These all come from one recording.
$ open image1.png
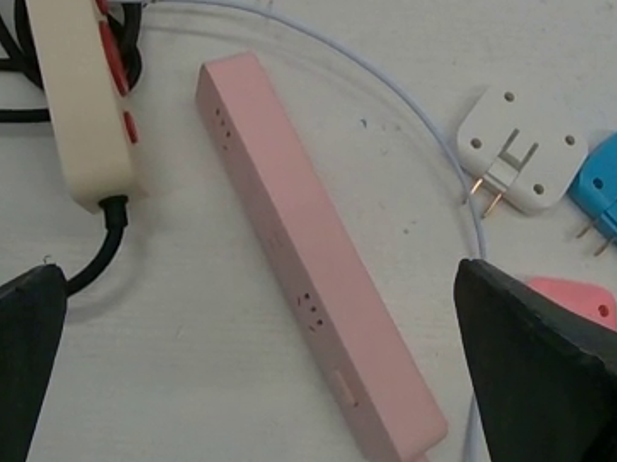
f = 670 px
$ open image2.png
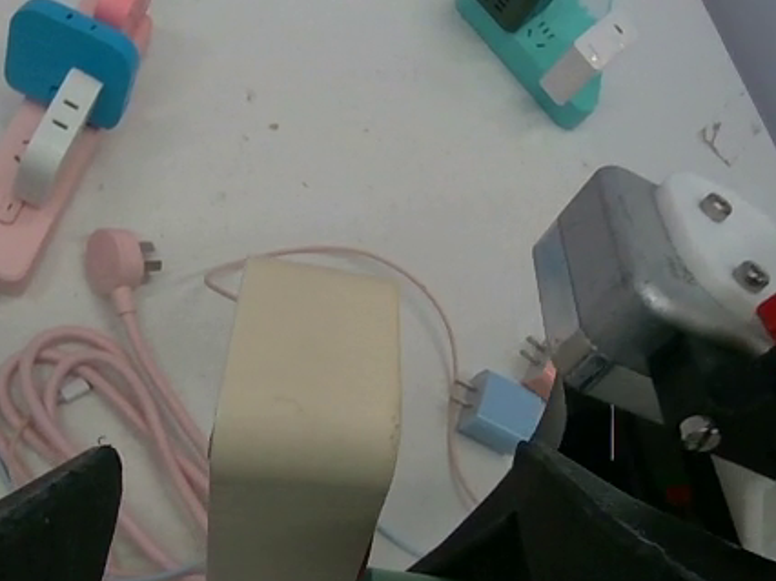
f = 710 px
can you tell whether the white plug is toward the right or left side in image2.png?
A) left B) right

A

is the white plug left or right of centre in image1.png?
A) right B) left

A

